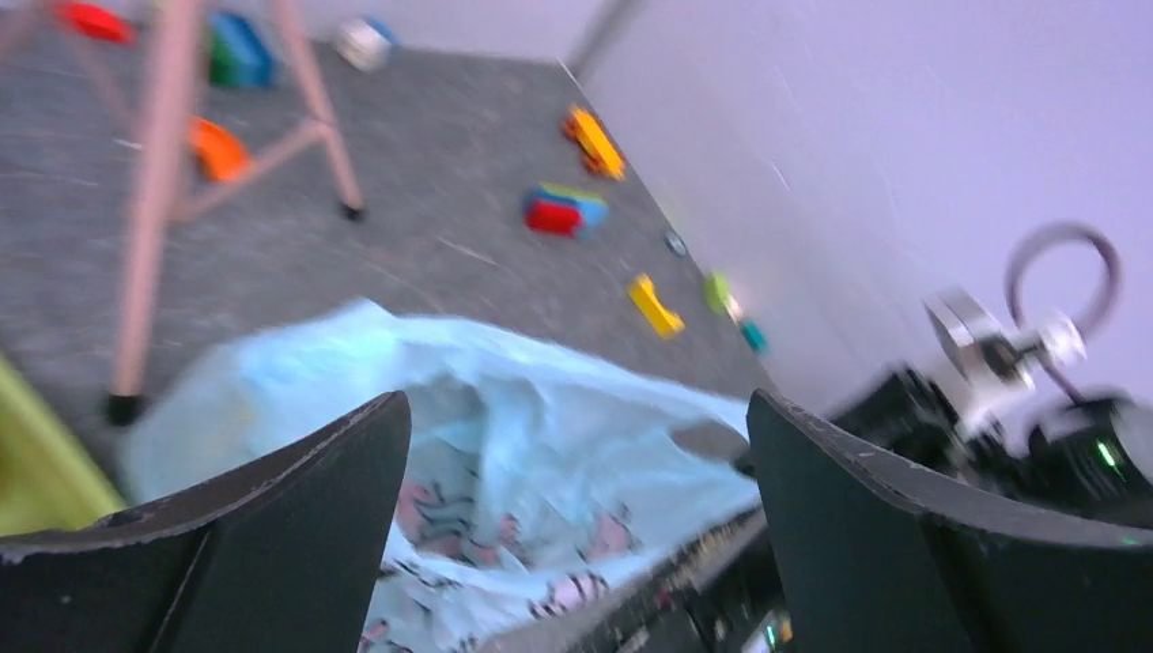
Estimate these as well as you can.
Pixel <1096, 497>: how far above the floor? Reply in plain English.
It's 36.8 centimetres up.
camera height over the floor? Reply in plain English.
It's 48.0 centimetres up.
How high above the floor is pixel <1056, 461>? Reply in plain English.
Its height is 35.8 centimetres.
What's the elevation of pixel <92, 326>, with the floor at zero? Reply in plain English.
Its height is 0.0 centimetres.
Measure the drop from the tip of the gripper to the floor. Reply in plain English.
I'd estimate 36.6 centimetres.
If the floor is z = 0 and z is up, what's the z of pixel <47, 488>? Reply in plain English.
Its height is 3.1 centimetres.
